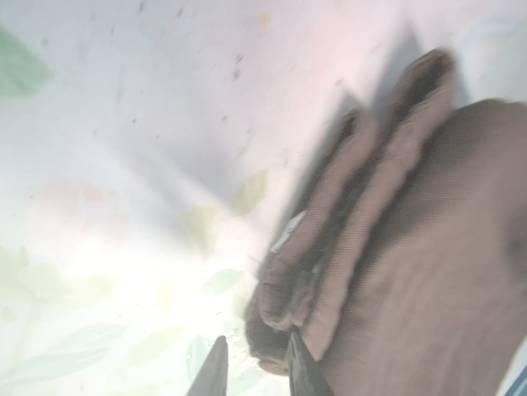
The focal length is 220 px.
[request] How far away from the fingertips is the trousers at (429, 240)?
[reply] 11.0cm
